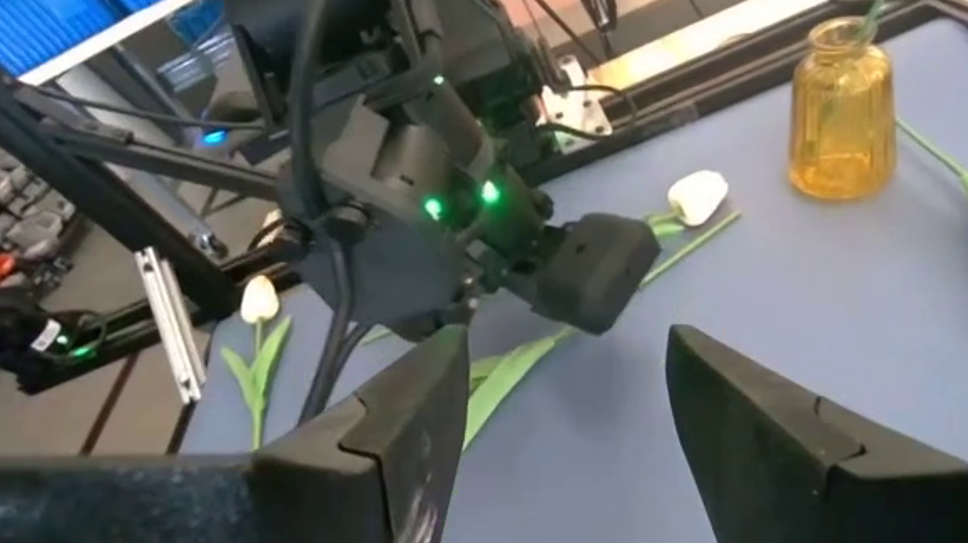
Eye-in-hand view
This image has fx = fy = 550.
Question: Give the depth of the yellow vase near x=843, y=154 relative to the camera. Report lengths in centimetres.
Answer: It's roughly 35.1 cm from the lens.

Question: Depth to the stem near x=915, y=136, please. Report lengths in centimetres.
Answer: It's about 36.6 cm away.

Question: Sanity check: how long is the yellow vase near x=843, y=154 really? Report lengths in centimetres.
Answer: around 11.6 cm

